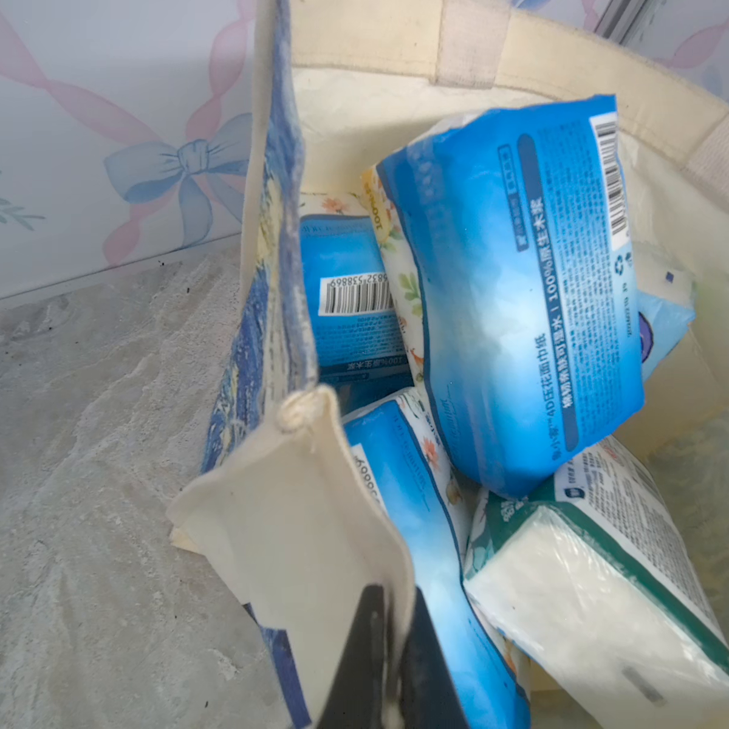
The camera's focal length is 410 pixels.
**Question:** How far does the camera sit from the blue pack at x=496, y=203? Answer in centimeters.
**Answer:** 13.0

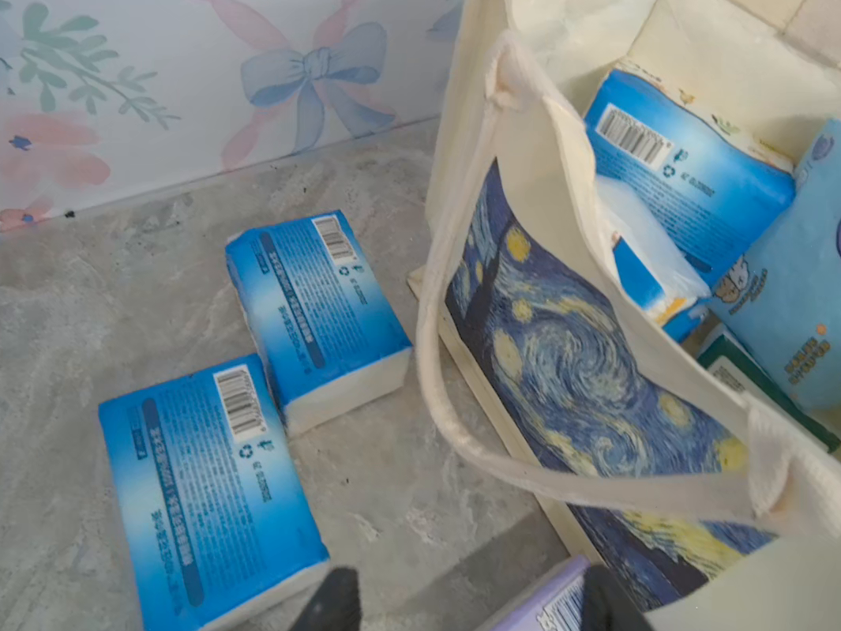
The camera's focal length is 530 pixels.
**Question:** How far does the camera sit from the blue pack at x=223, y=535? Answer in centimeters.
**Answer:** 28.0

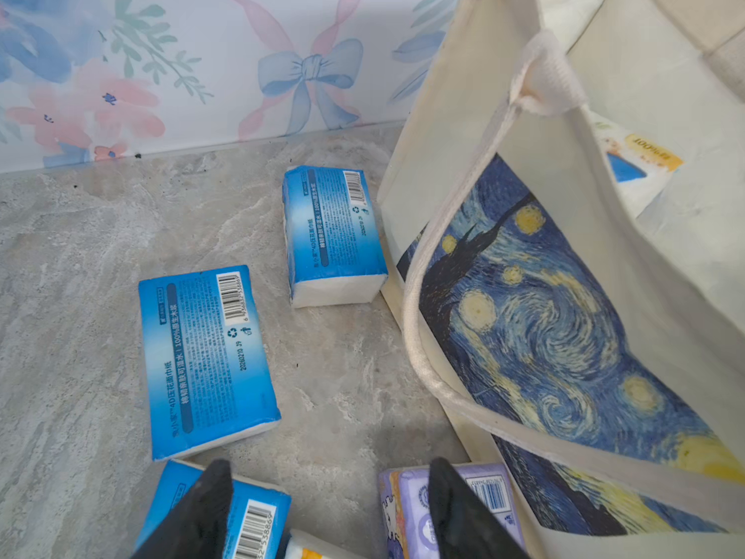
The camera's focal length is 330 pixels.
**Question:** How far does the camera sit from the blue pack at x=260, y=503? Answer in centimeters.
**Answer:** 22.4

